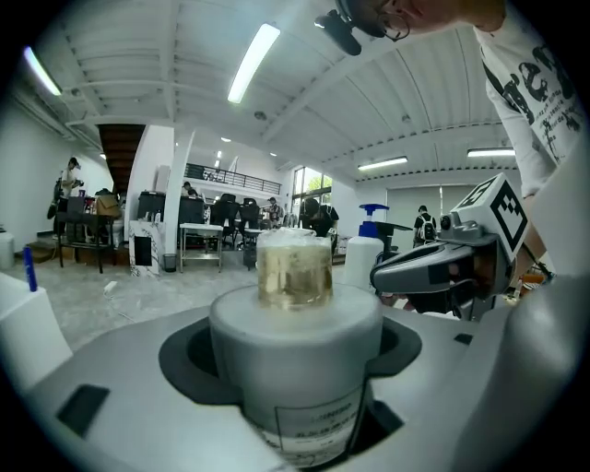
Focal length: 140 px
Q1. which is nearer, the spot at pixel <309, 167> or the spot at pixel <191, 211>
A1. The spot at pixel <191, 211>.

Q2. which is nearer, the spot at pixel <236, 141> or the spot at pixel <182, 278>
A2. The spot at pixel <182, 278>.

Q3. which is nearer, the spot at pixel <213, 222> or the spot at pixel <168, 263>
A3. The spot at pixel <168, 263>.

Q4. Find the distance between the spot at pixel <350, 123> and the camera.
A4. 7.4ft.

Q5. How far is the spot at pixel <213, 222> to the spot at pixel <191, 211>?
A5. 1.8ft.

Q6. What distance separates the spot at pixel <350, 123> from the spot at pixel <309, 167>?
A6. 6.4ft.

